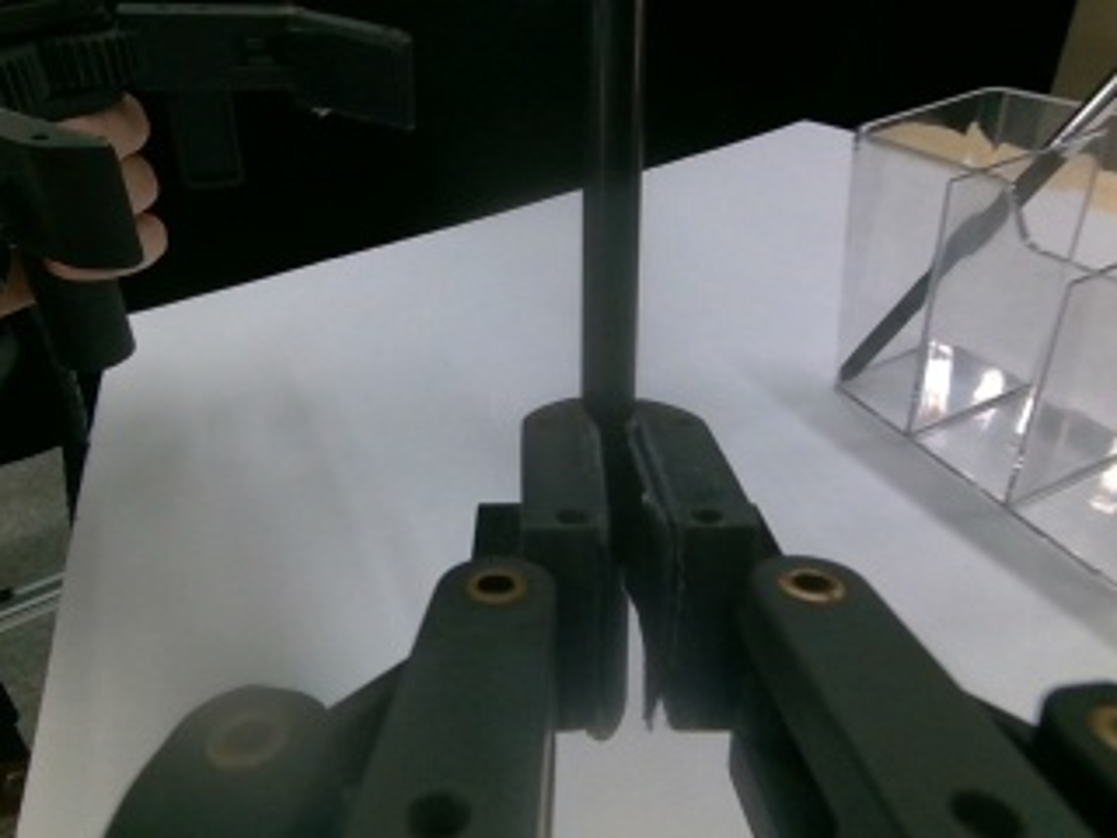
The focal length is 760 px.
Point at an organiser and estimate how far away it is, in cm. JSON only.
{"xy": [1062, 305], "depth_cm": 18.5}
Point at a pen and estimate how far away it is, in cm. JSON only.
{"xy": [1108, 99], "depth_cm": 21.7}
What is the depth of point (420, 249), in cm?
47.5
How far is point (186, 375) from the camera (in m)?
0.393
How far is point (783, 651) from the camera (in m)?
0.061
